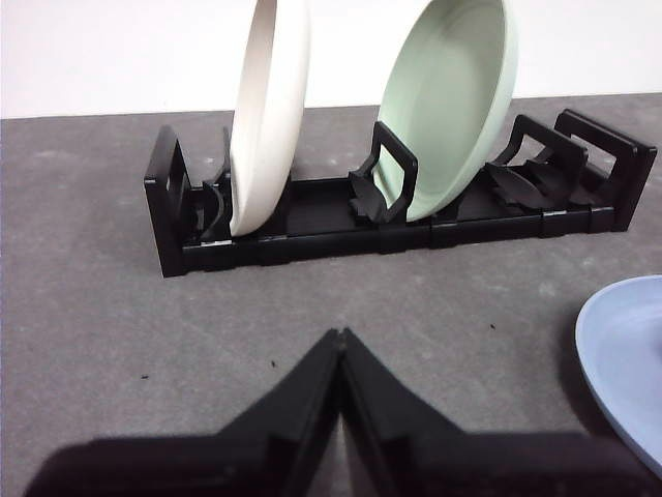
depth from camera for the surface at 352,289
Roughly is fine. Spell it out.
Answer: fourteen inches
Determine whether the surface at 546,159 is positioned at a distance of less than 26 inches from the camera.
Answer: yes
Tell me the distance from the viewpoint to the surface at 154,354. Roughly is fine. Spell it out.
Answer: eleven inches
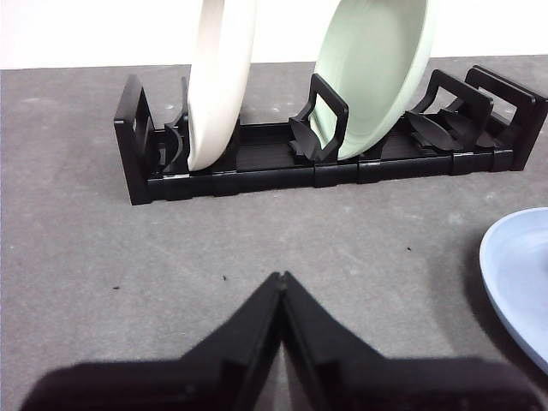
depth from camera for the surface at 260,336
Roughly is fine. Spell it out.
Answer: three inches
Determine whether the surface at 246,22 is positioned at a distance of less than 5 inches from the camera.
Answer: no
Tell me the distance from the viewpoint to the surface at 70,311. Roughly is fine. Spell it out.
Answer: ten inches
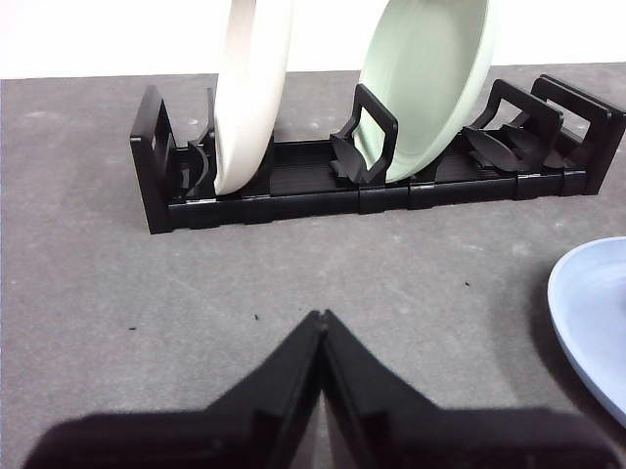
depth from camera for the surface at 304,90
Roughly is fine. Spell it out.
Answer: twenty-six inches
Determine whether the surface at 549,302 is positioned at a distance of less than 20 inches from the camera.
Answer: yes
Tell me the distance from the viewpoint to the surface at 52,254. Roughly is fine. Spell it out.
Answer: thirteen inches
